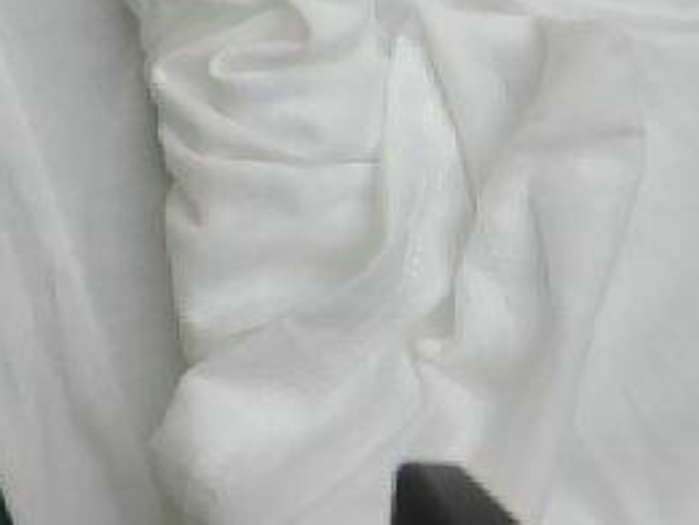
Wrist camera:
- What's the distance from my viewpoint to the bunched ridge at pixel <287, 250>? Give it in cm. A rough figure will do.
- Roughly 26 centimeters
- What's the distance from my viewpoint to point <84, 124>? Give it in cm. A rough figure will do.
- Roughly 26 centimeters
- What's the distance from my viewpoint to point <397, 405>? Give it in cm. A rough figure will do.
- Roughly 27 centimeters
